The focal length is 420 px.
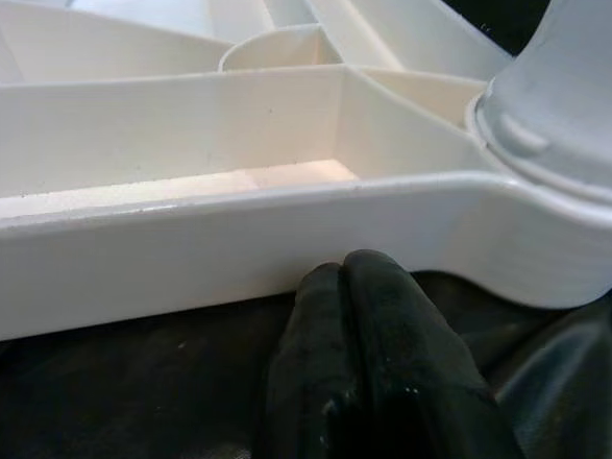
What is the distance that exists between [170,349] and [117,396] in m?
0.01

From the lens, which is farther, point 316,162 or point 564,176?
point 316,162

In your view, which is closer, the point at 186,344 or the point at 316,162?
the point at 186,344

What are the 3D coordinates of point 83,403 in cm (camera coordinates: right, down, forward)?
(-4.9, 3.8, 9.4)

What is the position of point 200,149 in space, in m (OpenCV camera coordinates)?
(-0.034, -0.026, 0.138)

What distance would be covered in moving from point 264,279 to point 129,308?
0.03 m

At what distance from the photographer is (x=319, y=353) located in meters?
0.06

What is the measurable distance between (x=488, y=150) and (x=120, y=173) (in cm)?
11.2

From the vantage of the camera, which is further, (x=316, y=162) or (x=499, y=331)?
(x=316, y=162)

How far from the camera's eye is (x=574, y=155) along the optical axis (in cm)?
8.2

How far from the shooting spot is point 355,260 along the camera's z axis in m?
0.08

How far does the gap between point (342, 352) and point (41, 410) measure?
0.238 feet

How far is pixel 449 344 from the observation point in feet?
0.20

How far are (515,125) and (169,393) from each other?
0.10m

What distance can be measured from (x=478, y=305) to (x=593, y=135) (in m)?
0.05

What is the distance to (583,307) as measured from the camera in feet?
0.36

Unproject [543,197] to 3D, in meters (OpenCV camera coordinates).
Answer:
(0.049, -0.007, 0.087)

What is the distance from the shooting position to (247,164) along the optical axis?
0.14 meters

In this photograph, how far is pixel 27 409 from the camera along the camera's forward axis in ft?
0.30

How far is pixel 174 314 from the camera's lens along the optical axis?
0.11 metres

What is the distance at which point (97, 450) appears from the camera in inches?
3.46
